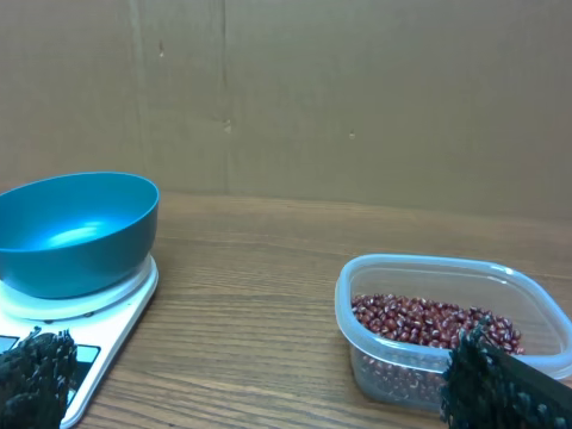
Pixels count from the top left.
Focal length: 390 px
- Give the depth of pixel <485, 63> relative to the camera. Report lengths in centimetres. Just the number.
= 51.9
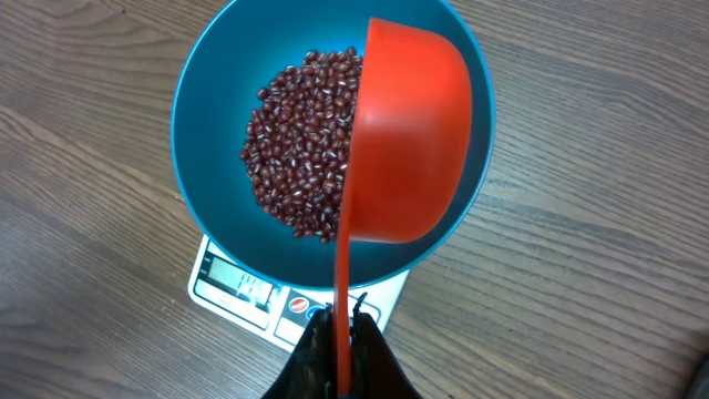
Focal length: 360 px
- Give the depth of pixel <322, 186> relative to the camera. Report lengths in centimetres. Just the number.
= 22.3
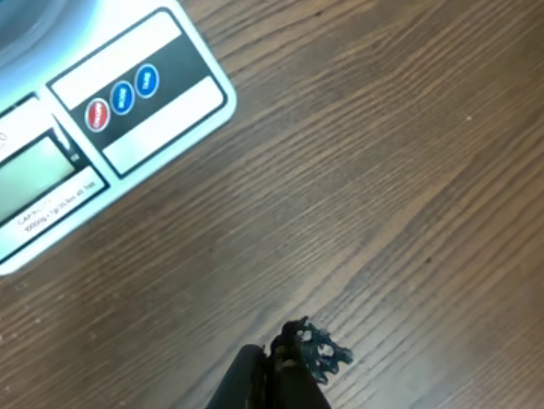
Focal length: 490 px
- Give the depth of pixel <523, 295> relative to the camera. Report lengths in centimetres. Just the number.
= 31.4
